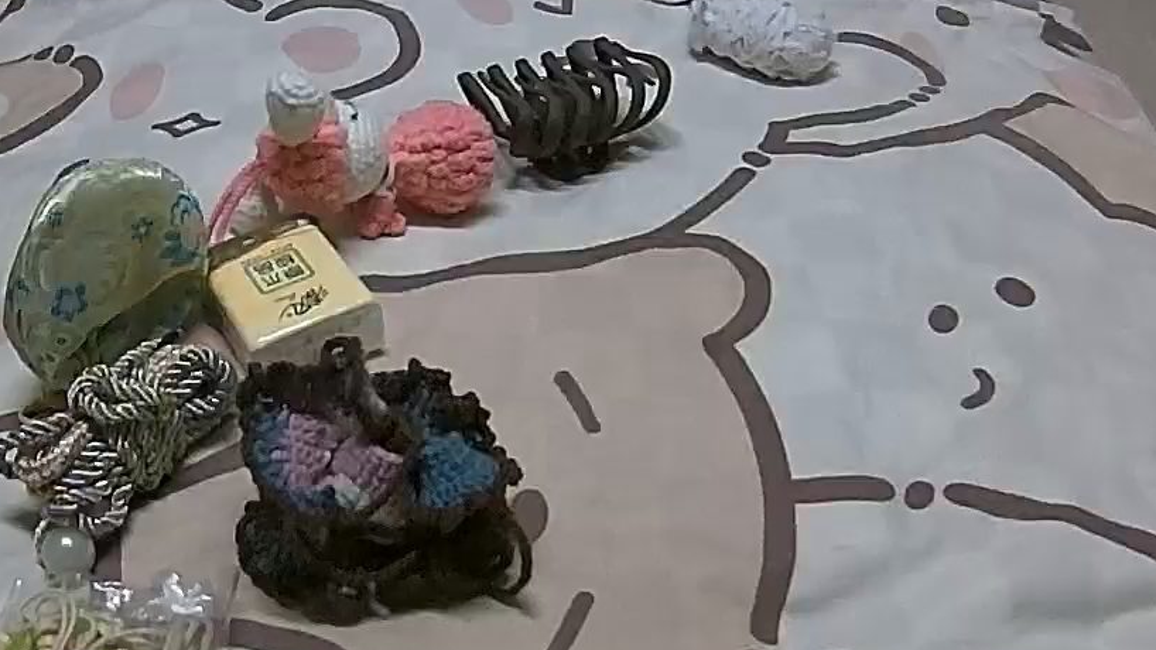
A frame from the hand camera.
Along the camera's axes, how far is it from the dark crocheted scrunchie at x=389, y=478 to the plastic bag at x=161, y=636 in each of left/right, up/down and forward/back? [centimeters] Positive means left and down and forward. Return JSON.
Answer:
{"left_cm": 6.6, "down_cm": 4.6, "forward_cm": -1.8}
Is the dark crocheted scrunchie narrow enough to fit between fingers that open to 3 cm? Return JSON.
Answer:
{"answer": false}
